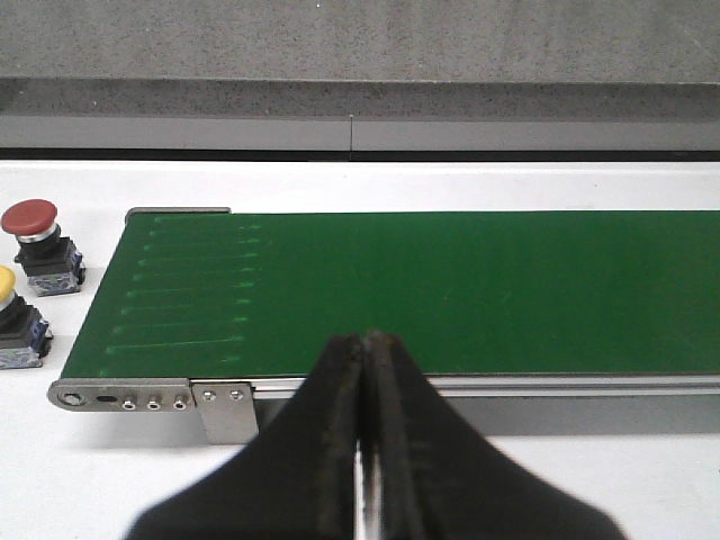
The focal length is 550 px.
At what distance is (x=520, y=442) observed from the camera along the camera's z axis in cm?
36.0

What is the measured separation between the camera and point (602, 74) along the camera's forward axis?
55.5cm

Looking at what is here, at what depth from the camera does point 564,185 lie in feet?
1.83

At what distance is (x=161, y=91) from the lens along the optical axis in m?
0.53

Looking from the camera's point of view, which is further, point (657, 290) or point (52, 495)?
point (657, 290)

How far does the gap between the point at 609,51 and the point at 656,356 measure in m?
0.37

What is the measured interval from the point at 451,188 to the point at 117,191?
32.3 centimetres

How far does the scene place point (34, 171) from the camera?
1.789ft

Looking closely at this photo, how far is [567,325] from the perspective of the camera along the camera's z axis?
34.2 centimetres

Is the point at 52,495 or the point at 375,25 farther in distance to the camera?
the point at 375,25

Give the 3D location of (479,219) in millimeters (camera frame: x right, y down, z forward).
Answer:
(89, -19, 411)

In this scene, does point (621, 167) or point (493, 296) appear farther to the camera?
point (621, 167)

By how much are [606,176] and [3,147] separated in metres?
0.61

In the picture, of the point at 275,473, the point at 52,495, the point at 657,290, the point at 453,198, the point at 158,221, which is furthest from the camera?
the point at 453,198

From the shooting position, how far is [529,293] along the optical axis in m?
0.36

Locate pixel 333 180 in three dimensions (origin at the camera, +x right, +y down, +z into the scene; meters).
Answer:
(-0.027, -0.065, 0.555)

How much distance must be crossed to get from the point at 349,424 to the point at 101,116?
544 mm

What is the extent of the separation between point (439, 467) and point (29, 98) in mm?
582

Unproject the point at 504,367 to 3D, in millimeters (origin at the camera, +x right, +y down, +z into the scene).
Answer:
(82, 70, 318)

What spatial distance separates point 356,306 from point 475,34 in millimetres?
359

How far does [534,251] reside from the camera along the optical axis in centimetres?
38.9

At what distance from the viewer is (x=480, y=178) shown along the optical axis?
1.831 ft

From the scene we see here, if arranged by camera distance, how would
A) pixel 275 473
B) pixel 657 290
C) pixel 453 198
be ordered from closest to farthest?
pixel 275 473
pixel 657 290
pixel 453 198
